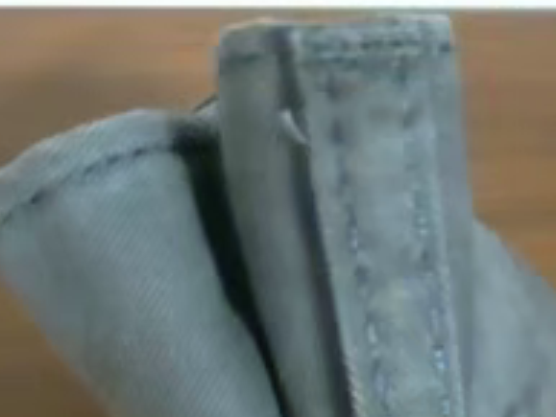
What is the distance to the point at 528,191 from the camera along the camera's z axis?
1.205ft

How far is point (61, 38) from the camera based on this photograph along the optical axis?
361 millimetres

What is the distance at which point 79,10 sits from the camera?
1.214ft

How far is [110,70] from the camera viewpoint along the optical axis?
1.172 ft

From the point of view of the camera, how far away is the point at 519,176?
0.371 metres

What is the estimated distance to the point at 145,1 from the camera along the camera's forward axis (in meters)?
0.374

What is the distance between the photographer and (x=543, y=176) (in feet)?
1.226
